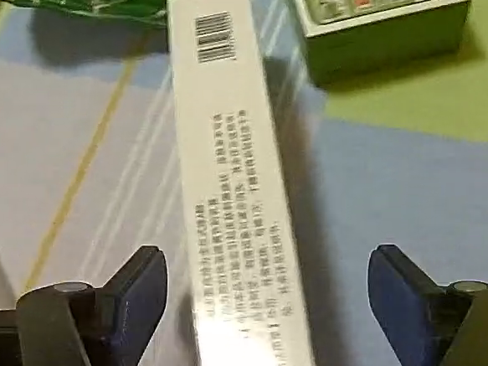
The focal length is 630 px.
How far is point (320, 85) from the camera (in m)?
0.215
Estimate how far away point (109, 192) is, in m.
0.204
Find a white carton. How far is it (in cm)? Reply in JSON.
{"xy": [253, 339], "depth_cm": 12.8}
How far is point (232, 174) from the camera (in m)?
0.155
